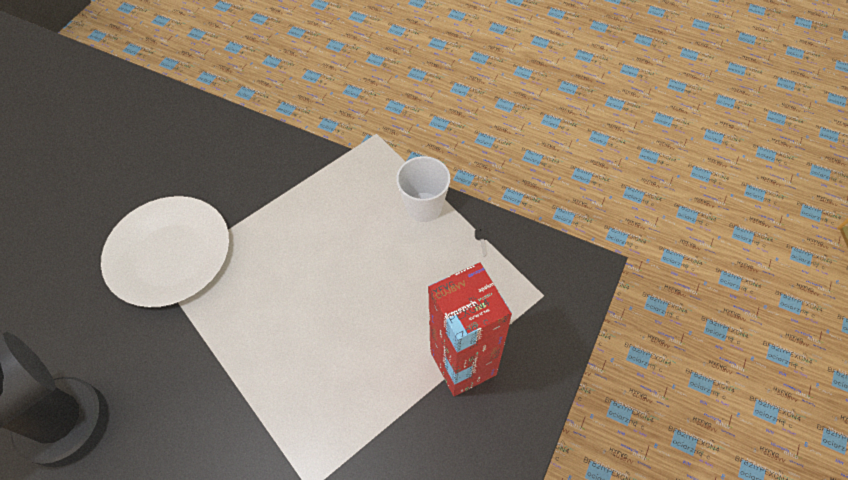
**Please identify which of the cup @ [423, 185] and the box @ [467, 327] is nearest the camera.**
The box.

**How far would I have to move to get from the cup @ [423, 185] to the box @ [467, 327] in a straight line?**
38.3 cm.

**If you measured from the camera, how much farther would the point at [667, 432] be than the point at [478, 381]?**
61.0 cm.

